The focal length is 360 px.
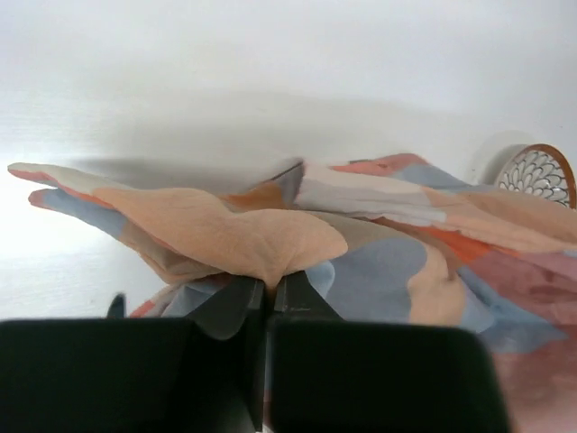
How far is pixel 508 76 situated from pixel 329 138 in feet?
1.09

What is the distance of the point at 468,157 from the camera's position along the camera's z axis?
0.51m

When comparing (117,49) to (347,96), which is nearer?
(117,49)

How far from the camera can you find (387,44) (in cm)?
43.4

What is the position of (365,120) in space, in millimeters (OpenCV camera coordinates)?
(94, -121, 432)

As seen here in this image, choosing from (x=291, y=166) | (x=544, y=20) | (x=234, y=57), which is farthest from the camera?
(x=544, y=20)

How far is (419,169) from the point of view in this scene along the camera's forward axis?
1.420 ft

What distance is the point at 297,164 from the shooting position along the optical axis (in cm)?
39.9

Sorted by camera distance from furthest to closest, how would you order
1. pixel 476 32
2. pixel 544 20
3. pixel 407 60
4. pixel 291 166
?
pixel 544 20 > pixel 476 32 > pixel 407 60 > pixel 291 166

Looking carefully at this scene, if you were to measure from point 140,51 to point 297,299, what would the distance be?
32.1 centimetres

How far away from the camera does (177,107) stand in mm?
340

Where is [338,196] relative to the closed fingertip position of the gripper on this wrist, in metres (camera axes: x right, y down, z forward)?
(0.052, -0.038, 0.176)

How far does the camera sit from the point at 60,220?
314 millimetres

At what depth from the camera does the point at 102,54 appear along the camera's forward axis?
0.31m

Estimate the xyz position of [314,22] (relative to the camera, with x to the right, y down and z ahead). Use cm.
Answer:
(2.9, -22.0, 39.1)

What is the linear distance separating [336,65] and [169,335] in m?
0.42

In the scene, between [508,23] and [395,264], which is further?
[508,23]

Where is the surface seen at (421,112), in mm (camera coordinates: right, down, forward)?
(176, -142, 467)

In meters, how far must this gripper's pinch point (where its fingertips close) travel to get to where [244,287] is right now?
0.05

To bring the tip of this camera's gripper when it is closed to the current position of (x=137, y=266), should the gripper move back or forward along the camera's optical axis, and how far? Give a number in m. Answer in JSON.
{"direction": "forward", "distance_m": 0.196}

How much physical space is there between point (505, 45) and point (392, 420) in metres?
0.65

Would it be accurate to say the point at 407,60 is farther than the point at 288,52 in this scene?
Yes

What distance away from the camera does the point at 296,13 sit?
382 mm

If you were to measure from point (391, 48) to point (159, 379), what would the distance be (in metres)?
0.48

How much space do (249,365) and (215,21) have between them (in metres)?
0.36

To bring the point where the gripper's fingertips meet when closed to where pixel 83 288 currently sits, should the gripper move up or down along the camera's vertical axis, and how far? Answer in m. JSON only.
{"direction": "down", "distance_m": 0.047}

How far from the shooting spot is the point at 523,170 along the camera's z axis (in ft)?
1.84
